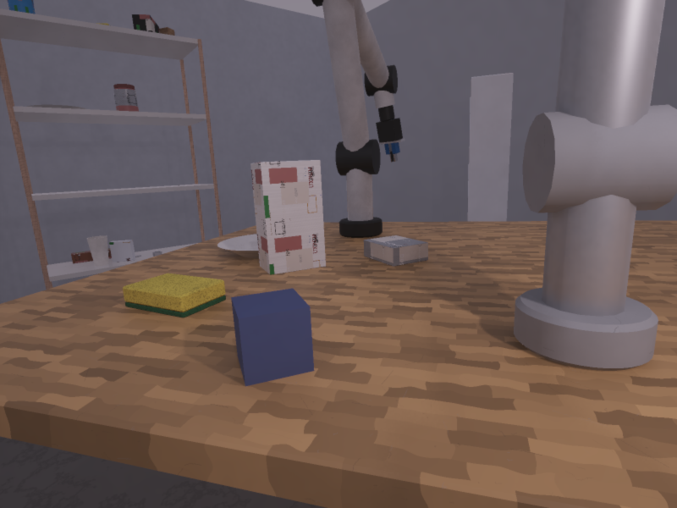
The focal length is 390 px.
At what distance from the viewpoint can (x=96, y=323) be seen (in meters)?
0.41

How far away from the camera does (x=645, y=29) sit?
0.24m

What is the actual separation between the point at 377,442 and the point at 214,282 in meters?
0.30

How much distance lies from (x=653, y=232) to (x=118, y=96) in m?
1.81

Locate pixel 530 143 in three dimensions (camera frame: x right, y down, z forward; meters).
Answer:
(0.154, -0.089, 0.313)

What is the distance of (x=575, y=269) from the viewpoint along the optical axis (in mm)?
287

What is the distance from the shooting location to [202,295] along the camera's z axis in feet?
1.44

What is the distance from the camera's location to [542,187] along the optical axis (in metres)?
0.28

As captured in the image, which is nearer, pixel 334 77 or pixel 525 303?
pixel 525 303

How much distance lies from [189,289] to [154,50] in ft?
5.32

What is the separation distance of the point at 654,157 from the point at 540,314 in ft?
0.42

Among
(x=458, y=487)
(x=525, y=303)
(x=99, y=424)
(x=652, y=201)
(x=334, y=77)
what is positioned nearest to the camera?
(x=458, y=487)

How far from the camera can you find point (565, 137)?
0.26 metres

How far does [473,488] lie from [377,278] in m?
0.36

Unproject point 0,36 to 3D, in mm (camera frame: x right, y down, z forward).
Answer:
(-1225, -787, 1412)

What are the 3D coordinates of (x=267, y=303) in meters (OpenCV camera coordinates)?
(-0.054, 0.038, 0.297)

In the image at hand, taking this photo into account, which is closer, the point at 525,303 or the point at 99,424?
the point at 99,424

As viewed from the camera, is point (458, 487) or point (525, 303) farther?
point (525, 303)

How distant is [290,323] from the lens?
28.3 centimetres

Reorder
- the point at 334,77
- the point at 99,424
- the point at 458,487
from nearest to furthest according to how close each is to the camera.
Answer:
the point at 458,487 → the point at 99,424 → the point at 334,77

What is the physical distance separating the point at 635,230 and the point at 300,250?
27.17 inches

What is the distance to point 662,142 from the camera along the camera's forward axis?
25.1cm

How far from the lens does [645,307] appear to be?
29.9 cm
